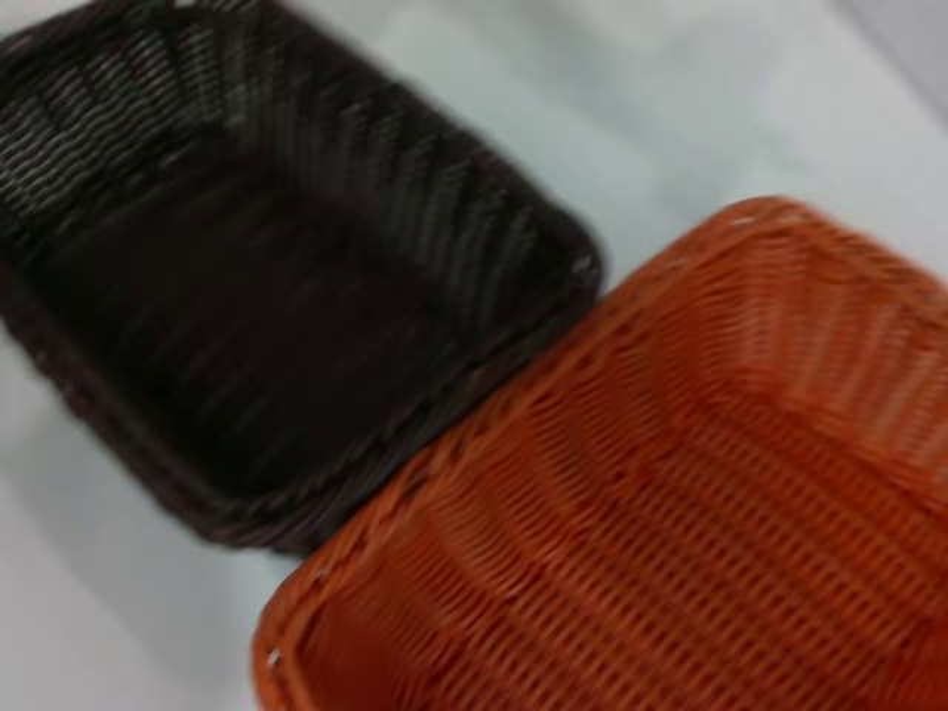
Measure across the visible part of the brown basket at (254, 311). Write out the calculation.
Physical span ~ 20.1 cm
Opposite edges: (64, 396), (393, 80)
Apparent span = sqrt((393 - 64)**2 + (396 - 80)**2) = 456 px
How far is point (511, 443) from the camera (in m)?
0.340
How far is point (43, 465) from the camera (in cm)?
42.6
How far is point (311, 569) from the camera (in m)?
0.302
